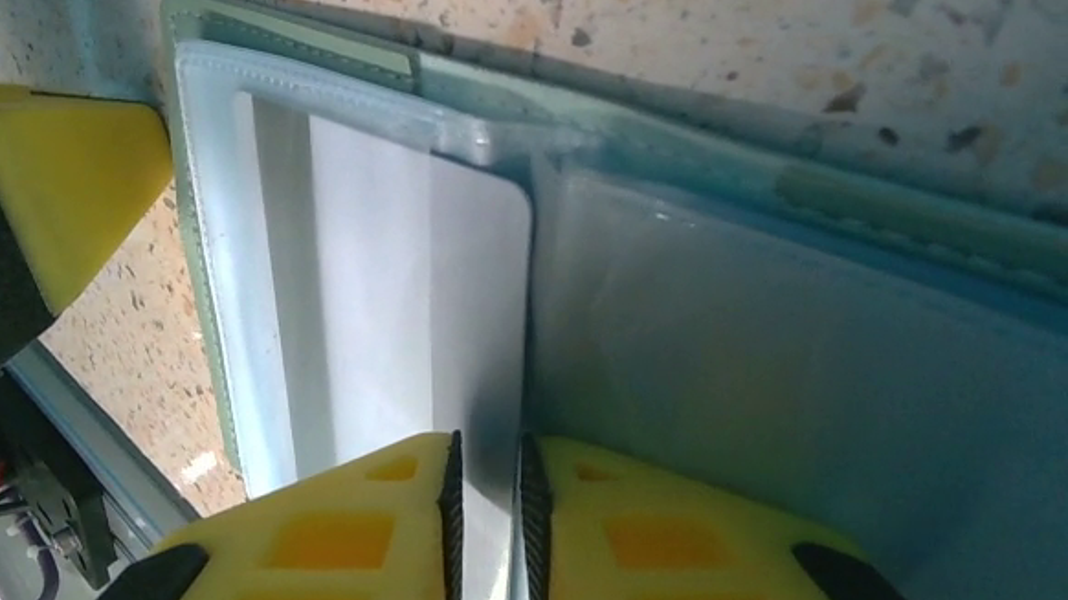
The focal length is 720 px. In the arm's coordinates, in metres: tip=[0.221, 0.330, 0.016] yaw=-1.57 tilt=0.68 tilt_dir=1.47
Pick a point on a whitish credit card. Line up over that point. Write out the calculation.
Whitish credit card: pixel (417, 305)
Going straight down, the gripper lands at: (510, 453)
Error right in the image ≈ -0.017 m
Error up in the image ≈ 0.016 m
Image right, in the arm's axes = (cos(yaw), sin(yaw)) = (cos(-1.57), sin(-1.57)) = (0.001, -1.000)
Image up, in the arm's axes = (-sin(yaw), cos(yaw)) = (1.000, 0.001)
Move = error right × image right + error up × image up = -0.017 × (0.001, -1.000) + 0.016 × (1.000, 0.001) = (0.016, 0.017) m
Target = tip + move = (0.221, 0.330) + (0.016, 0.017) = (0.237, 0.347) m
Length of the move = √(0.016² + 0.017²) = 0.023 m
Lined up before the move (within 0.02 m)? 0.023 ≥ 0.02, so no
